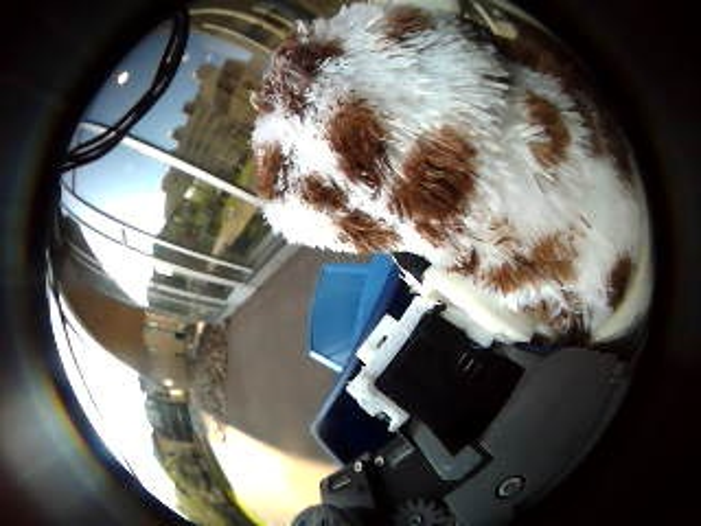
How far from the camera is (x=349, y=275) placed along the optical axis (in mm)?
735

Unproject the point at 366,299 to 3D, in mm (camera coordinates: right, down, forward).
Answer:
(30, 69, 278)

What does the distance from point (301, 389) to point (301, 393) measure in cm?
4.6

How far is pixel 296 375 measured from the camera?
139.6 centimetres

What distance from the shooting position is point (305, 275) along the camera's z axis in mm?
1751

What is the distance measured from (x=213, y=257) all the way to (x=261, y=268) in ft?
2.244

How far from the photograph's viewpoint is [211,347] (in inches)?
139.07

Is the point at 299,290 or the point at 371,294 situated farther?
the point at 299,290

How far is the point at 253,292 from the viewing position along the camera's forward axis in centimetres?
257.0

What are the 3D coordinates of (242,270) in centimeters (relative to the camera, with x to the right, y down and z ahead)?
(-154.6, 17.1, 214.8)

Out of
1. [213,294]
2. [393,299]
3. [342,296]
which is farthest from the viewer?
[213,294]

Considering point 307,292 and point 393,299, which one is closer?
point 393,299

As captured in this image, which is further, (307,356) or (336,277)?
(307,356)

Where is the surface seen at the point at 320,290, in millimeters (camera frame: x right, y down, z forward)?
(-143, 160, 827)

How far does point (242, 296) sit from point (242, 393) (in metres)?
1.788

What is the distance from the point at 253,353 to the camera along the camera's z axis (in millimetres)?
2093

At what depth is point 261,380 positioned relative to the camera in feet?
5.802

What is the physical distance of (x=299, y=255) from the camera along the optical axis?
1.959 m

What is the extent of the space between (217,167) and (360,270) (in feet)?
4.652

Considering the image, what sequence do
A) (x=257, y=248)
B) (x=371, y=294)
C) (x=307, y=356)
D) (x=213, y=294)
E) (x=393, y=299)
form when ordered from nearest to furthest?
(x=393, y=299)
(x=371, y=294)
(x=307, y=356)
(x=257, y=248)
(x=213, y=294)

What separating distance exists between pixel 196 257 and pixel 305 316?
1.768 m

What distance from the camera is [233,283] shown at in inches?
92.09

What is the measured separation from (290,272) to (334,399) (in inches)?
77.41
